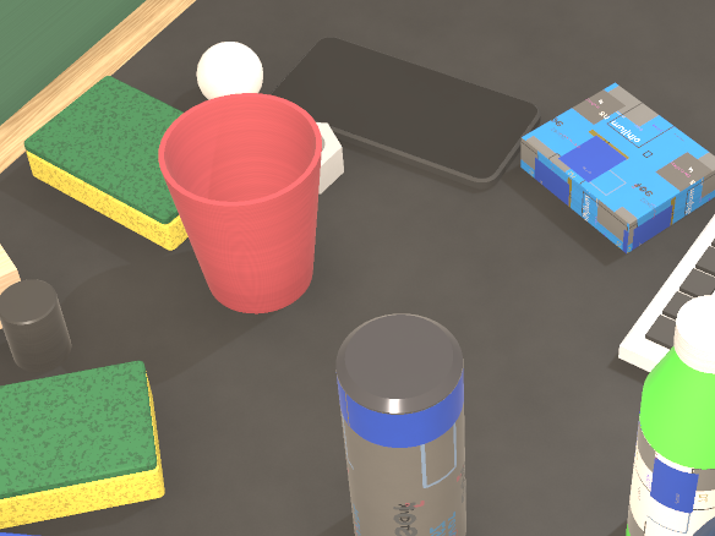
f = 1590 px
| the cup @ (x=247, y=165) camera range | 85.9 centimetres |
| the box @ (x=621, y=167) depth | 87.8 centimetres |
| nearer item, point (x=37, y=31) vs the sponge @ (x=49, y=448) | the sponge @ (x=49, y=448) |
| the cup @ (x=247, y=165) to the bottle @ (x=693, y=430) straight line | 31.6 centimetres |
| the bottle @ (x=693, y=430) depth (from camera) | 64.3 centimetres |
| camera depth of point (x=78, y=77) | 227.0 centimetres |
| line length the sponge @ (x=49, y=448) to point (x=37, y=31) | 151.1 centimetres |
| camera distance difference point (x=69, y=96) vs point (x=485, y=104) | 130.0 centimetres |
